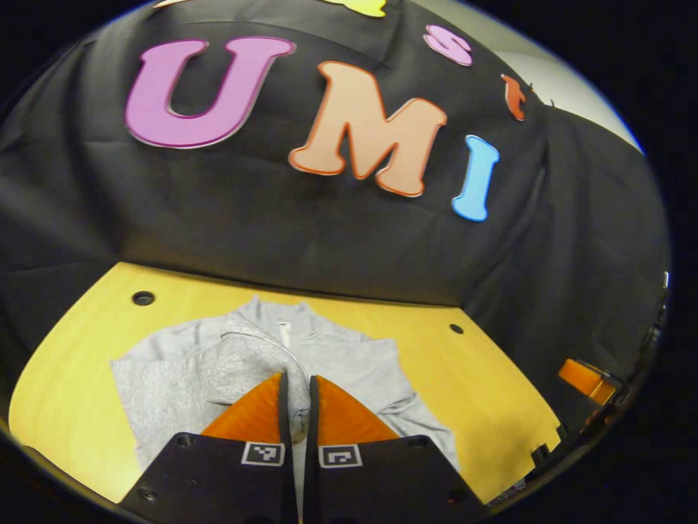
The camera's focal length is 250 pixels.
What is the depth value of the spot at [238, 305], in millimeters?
476 millimeters
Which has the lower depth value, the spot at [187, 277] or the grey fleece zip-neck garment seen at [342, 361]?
the grey fleece zip-neck garment seen at [342, 361]
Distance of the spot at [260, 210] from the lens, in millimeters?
463 millimeters
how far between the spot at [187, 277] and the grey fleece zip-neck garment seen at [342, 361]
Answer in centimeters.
41.4 centimeters
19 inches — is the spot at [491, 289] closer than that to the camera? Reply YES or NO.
NO
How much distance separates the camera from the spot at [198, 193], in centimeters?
40.0 centimeters
